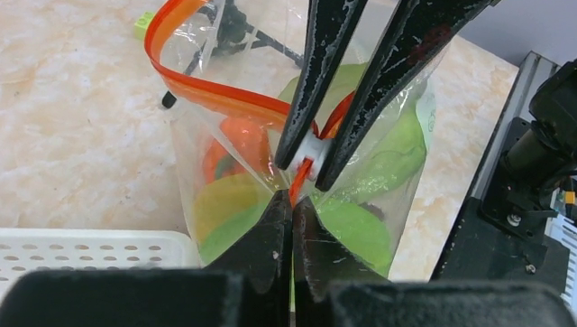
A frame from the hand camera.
Q: Check whether the point at (60, 114) lies at a greater depth than the point at (35, 27). Write 1 for yes and 0 for no.
A: 0
Q: Where along the depth axis is the point at (350, 135), counting from the camera? Tell me briefly.
A: Depth: 4.5 inches.
Q: Give me the depth of the point at (167, 92). Answer in a sentence.
A: I'd say 16.5 inches.
Q: How much depth separates the point at (461, 14) from the point at (447, 225)? Tell me briefly.
A: Roughly 12.6 inches.
Q: Are the camera and the point at (505, 231) more than 10 inches apart? Write 1 for yes and 0 for no.
A: 1
Q: Kindly provide the distance between the point at (60, 114) and the point at (167, 92). Tell me briefly.
A: roughly 4.2 inches
Q: What distance separates the point at (35, 27) from the point at (447, 225)? Answer in a sentence.
A: It comes to 20.7 inches.
Q: How far does the point at (461, 14) sit from the point at (350, 135)? Tell me briefly.
A: ~1.7 inches
